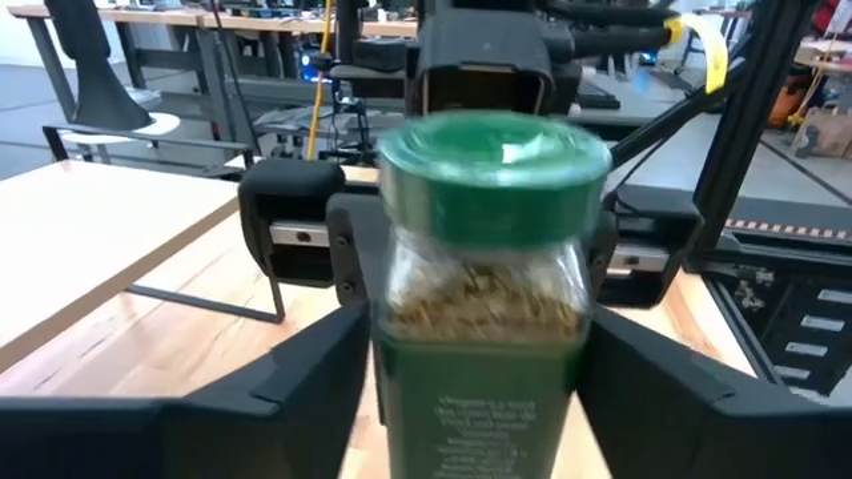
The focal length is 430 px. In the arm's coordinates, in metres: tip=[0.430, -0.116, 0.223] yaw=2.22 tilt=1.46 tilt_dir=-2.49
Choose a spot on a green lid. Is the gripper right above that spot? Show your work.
Green lid: at (495, 173)
Where the gripper would land: (469, 318)
Gap right in the picture ≈ -0.002 m
Gap up in the picture ≈ -0.026 m, after correcting for the viewing angle (in raw pixels, the point is above the landing spot)
Picture right, in the arm's axes = (cos(yaw), sin(yaw)) = (cos(2.22), sin(2.22)) = (-0.605, 0.797)
Picture up, in the arm's axes = (-sin(yaw), cos(yaw)) = (-0.797, -0.605)
Move = gap right × picture right + gap up × picture up = -0.002 × (-0.605, 0.797) + (-0.026) × (-0.797, -0.605) = (0.022, 0.014) m
Goal = tip + move = (0.430, -0.116) + (0.022, 0.014) = (0.452, -0.102) m
Distance to move = √(0.022² + 0.014²) = 0.026 m
Lined up (within 0.02 m)? 0.026 ≥ 0.02, so no
